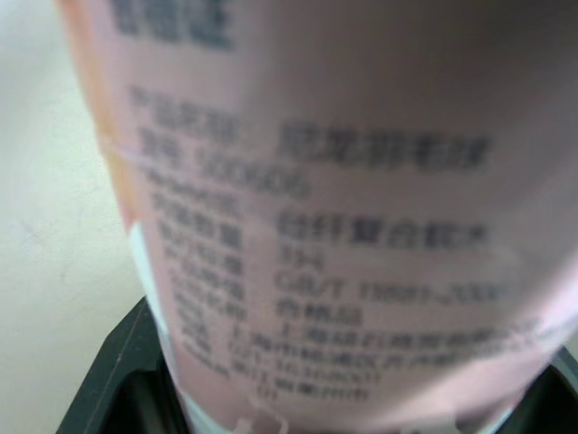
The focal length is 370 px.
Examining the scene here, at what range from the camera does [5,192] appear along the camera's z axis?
11.2 cm

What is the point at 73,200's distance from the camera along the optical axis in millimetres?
113

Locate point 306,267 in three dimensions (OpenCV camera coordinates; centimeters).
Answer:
(0.2, 0.7, 4.9)

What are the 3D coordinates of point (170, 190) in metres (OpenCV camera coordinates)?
(-0.017, -0.004, 0.052)

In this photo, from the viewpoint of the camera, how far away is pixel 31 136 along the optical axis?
0.119m

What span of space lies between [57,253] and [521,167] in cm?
11.6

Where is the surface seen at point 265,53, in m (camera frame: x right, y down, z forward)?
(-0.003, -0.019, 0.042)

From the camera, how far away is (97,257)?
10.8cm

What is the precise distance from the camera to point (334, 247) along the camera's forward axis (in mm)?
47

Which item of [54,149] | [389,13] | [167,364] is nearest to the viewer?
[389,13]

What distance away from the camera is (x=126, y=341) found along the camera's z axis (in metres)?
0.066

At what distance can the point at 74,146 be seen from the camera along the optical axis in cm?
12.0

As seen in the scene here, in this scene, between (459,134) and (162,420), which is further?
(162,420)

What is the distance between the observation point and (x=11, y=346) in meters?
0.097

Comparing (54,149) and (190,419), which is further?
(54,149)

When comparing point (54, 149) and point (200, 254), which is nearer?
point (200, 254)

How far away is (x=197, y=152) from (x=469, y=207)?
0.115 feet

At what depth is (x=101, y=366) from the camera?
0.063m

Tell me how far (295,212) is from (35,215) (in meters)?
0.100

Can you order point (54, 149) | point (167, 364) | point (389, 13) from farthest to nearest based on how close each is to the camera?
point (54, 149) > point (167, 364) > point (389, 13)

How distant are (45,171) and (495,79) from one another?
0.410 feet
